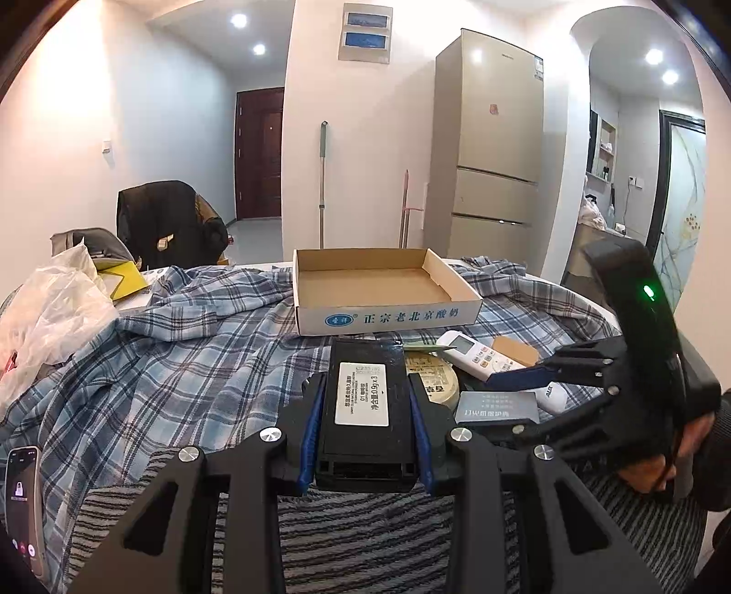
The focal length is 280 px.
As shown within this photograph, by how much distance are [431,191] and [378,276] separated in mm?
1387

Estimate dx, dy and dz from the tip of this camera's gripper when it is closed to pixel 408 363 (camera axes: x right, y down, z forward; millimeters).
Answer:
(34, 9, 87)

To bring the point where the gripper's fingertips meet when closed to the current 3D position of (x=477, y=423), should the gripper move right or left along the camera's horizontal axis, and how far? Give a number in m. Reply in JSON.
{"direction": "right", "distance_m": 0.069}

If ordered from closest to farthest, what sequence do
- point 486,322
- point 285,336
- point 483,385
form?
point 483,385, point 285,336, point 486,322

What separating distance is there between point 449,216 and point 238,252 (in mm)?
2236

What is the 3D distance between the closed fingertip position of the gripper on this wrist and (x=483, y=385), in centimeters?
15.6

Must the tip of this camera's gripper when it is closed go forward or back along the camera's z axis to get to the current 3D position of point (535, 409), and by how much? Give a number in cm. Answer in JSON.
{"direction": "forward", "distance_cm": 3.9}

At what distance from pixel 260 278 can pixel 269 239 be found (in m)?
2.968

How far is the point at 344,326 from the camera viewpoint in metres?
0.314

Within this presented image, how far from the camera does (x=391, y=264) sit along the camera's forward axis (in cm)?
48.9

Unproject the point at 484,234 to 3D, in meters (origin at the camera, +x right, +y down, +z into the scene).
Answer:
(0.633, -0.394, 1.367)

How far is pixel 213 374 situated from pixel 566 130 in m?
2.006

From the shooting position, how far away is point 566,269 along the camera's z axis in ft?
5.469

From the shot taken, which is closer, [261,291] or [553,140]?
[261,291]

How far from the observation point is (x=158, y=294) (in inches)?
13.56

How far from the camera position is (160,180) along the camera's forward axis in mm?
1801

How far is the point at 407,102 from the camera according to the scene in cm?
138.4

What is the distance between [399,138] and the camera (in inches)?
59.18

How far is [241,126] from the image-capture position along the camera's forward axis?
332.0 cm

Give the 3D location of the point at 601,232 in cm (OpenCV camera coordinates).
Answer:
(167.0, -53.7, 141.1)

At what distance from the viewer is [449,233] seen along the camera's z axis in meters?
1.370

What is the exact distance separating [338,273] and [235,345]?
8.65 inches

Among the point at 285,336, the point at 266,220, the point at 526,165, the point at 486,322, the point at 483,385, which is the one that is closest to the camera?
the point at 483,385

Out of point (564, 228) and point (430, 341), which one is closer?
point (430, 341)

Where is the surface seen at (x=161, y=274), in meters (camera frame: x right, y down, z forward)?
(-0.369, -0.061, 0.411)

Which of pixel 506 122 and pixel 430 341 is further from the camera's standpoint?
pixel 506 122

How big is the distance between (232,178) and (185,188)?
3055 millimetres
